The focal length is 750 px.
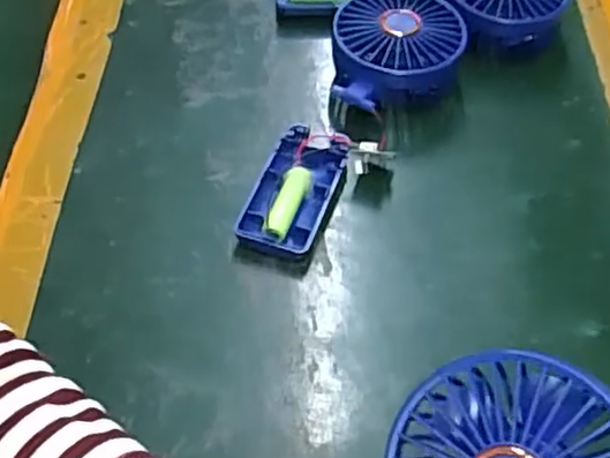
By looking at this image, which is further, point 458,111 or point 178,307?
point 458,111

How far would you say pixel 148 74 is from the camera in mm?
523

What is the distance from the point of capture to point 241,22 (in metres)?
0.556

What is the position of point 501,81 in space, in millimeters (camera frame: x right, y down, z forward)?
(139, -105, 528)

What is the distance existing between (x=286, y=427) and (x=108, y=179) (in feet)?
0.647

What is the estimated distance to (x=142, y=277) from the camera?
41.9 cm

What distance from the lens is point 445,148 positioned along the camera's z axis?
19.47 inches

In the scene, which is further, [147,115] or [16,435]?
[147,115]

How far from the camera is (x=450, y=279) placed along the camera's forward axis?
422mm

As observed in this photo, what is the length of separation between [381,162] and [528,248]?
0.107 m

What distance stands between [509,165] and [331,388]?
0.638 ft

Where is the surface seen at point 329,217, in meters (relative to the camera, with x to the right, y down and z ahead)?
(0.015, -0.007, 0.452)

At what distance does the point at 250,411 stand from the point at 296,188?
13.9 centimetres

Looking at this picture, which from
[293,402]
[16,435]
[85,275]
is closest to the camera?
[16,435]

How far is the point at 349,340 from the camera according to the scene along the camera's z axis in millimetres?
397

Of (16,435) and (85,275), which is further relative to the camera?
(85,275)

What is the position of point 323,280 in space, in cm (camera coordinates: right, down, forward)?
(1.0, 2.9, 42.0)

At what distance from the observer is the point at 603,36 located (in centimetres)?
55.7

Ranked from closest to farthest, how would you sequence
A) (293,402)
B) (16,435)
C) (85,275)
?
(16,435), (293,402), (85,275)

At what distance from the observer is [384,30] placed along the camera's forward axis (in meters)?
0.486

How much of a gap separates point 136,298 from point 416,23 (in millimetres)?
248

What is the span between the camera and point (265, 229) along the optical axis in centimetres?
42.5

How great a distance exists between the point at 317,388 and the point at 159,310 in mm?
97
